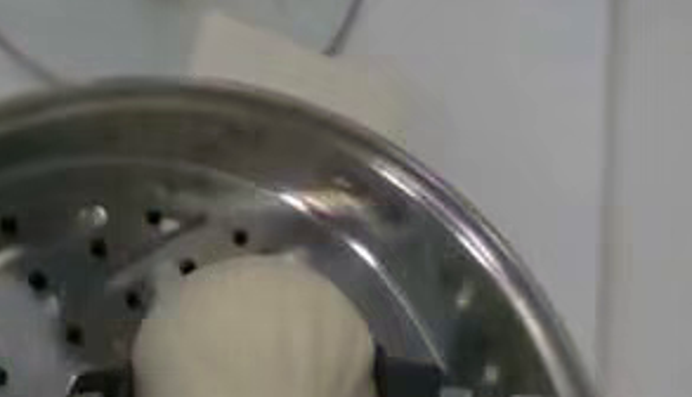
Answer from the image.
the baozi at (x=253, y=355) to pixel (x=209, y=109) straight line (centimetres): 7.7
depth of pixel (x=556, y=343) (centimetres): 27.6
viewer distance to the baozi at (x=253, y=355) (centimetres): 23.3
closest between pixel (x=209, y=109) and pixel (x=428, y=161): pixel (x=209, y=109)
pixel (x=114, y=29) depth (centimetres): 44.4
pixel (x=331, y=176) distance from lens (centimetres): 27.7
pixel (x=109, y=355) depth value (centimetres): 26.7
